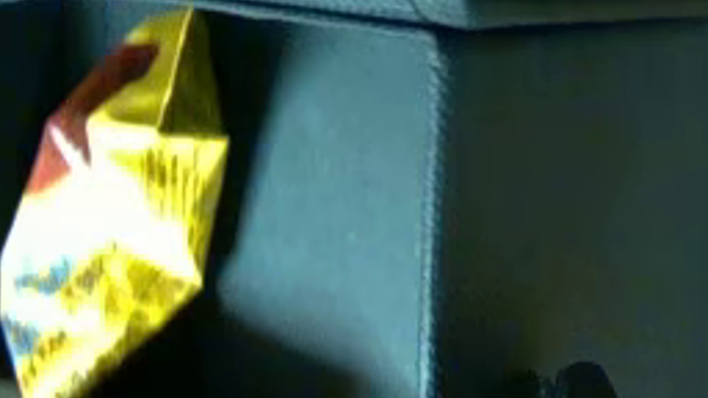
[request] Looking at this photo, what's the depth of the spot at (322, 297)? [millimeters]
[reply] 207 millimeters
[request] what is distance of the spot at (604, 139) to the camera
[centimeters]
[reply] 10.4 centimeters
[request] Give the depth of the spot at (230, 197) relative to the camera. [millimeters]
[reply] 222 millimeters
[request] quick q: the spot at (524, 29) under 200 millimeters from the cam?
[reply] Yes
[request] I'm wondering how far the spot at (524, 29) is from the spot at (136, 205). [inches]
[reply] 5.2 inches
